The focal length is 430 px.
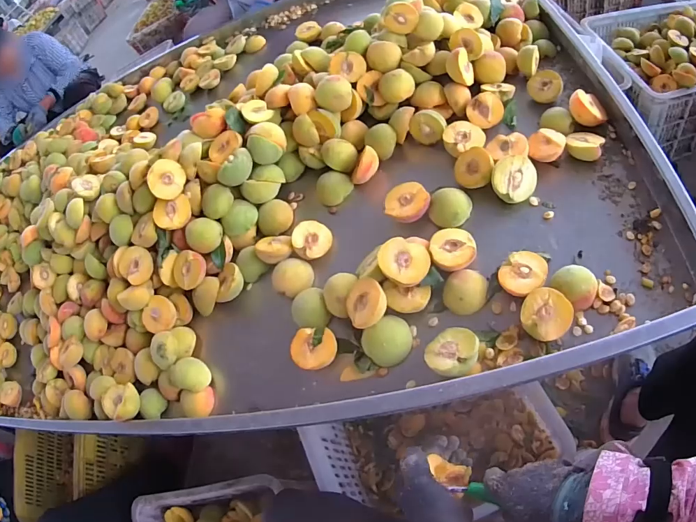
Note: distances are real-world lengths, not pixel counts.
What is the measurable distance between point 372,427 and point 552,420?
0.36 m

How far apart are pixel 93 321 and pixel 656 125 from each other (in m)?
1.25

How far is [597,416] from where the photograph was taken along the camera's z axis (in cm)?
72.1

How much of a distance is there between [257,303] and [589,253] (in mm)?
487

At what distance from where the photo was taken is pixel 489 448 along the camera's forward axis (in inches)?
22.93

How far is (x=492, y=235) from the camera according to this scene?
0.56 meters

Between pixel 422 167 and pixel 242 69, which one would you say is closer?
pixel 422 167

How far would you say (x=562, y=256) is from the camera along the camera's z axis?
20.28 inches

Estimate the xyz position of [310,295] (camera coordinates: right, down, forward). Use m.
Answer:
(-0.052, 0.047, 0.590)

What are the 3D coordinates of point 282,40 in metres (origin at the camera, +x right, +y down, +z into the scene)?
(-0.190, -0.582, 1.031)

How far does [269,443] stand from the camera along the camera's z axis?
3.115 feet

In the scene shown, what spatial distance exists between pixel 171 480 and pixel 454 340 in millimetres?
882

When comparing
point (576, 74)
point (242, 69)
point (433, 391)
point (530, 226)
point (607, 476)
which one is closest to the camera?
point (607, 476)

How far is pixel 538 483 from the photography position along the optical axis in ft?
1.10

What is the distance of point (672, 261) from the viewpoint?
0.46 m

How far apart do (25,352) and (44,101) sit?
1.12 metres

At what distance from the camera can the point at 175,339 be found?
23.84 inches

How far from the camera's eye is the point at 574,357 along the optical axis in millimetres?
408

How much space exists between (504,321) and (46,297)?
83.4 cm

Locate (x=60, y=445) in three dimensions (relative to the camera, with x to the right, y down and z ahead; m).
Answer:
(-0.850, 0.536, 0.960)

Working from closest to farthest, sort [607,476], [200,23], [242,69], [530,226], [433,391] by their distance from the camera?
[607,476] → [433,391] → [530,226] → [242,69] → [200,23]

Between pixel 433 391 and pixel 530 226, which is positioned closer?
pixel 433 391

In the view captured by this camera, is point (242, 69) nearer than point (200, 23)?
Yes
